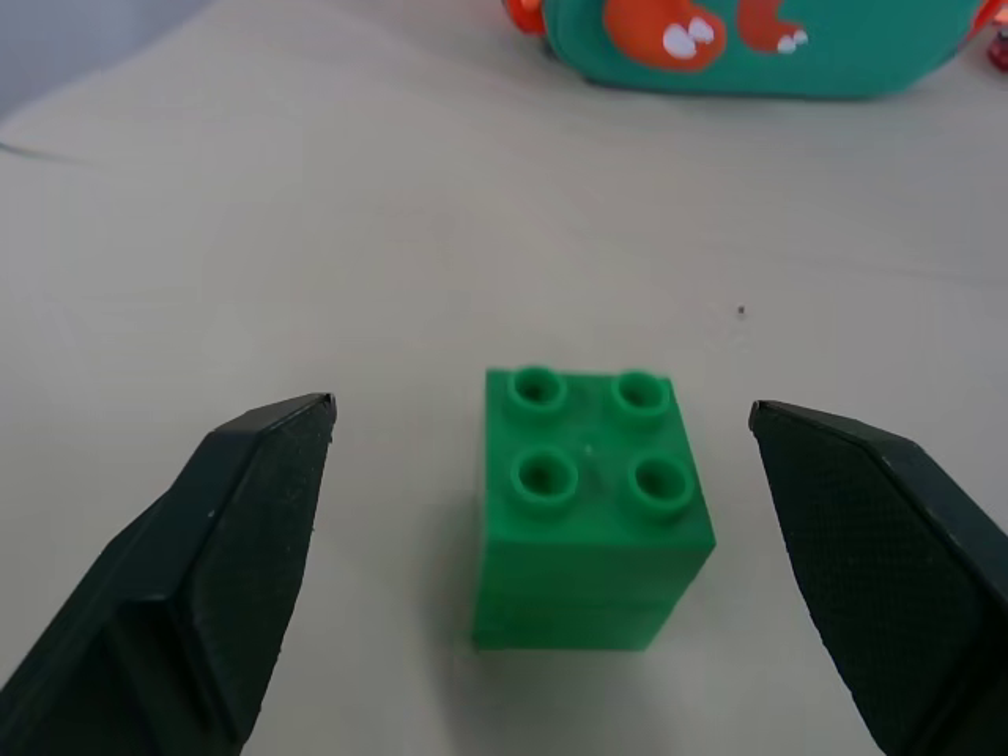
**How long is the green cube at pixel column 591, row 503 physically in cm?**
4.9

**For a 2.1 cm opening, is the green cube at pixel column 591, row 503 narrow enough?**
No

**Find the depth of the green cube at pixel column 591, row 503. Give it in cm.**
9.2

